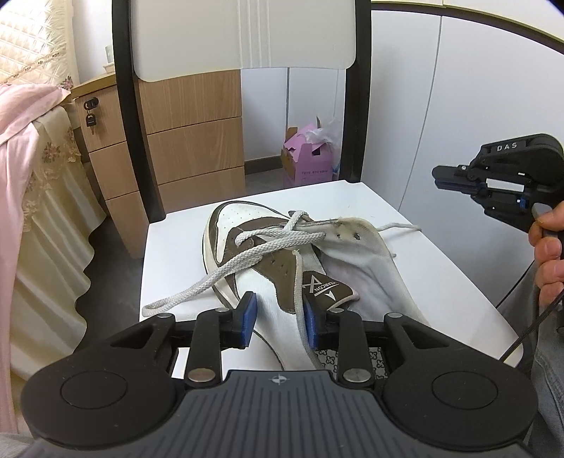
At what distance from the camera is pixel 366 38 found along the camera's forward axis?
0.286m

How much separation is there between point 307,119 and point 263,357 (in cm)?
94.7

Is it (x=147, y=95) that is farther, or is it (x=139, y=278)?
(x=139, y=278)

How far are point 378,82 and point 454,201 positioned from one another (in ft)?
1.161

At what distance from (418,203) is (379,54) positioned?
390mm

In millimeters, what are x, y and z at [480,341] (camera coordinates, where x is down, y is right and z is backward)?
(110, 210, -198)

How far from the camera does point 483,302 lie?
23.2 centimetres

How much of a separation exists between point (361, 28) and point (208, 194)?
0.576 m

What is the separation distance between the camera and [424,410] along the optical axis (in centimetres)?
4.2

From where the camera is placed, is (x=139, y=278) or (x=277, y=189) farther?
(x=277, y=189)

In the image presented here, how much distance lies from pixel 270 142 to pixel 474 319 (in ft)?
3.753

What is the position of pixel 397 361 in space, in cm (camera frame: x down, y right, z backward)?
(3.8, 3.6, -6.8)

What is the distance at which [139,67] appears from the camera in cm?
23.1

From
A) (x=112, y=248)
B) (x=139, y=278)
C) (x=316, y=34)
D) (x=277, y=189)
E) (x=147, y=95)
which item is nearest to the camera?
(x=316, y=34)

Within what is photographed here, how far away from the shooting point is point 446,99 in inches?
15.80

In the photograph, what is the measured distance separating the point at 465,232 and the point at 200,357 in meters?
0.570

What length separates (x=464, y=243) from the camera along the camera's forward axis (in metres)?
0.463

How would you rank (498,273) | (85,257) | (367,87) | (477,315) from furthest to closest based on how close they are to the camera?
(85,257) → (498,273) → (367,87) → (477,315)

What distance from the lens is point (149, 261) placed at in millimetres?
285

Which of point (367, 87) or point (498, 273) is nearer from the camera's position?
point (367, 87)

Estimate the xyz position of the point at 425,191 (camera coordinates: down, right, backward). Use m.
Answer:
(-0.102, 0.341, -0.542)

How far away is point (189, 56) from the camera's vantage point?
0.810 feet

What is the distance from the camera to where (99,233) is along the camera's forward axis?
90.2 centimetres
